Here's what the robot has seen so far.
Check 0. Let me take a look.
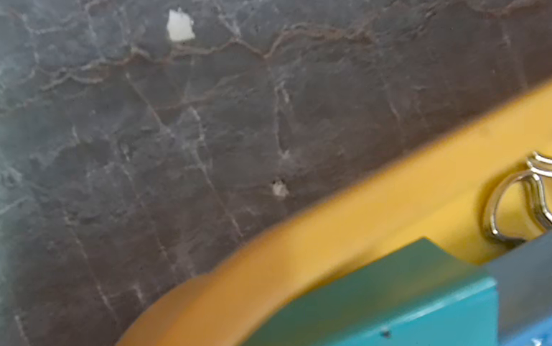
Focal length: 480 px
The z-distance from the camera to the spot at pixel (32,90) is 10 centimeters.
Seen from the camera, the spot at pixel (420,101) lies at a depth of 15 centimeters.
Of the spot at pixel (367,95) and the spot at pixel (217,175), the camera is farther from the spot at pixel (367,95).
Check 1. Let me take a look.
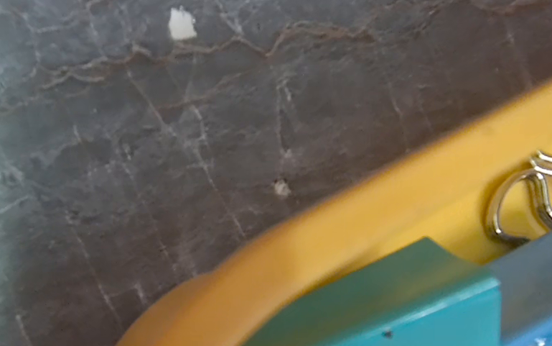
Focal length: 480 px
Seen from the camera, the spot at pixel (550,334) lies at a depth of 12 centimeters.
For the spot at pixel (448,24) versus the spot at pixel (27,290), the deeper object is the spot at pixel (448,24).
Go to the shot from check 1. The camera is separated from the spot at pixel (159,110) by 11 centimeters.
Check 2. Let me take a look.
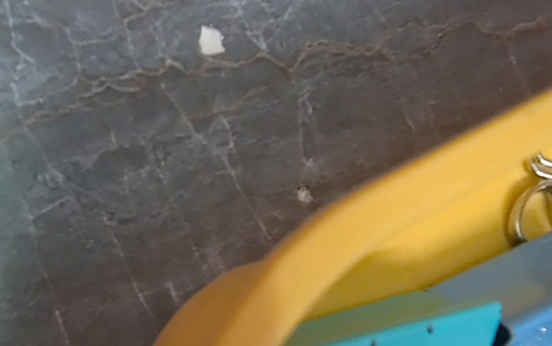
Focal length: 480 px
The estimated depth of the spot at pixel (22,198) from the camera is 10 centimeters.
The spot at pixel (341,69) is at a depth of 14 centimeters.
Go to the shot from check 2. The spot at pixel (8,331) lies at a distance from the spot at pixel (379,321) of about 8 centimeters.
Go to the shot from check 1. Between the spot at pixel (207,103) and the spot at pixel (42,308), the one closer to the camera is the spot at pixel (42,308).
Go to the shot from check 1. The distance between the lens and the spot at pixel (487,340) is 10 centimeters.
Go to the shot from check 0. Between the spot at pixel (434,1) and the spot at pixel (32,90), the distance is 11 centimeters.
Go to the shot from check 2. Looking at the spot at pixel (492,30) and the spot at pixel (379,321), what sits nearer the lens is the spot at pixel (379,321).
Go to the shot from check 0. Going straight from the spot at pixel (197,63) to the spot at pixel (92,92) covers 3 centimeters.
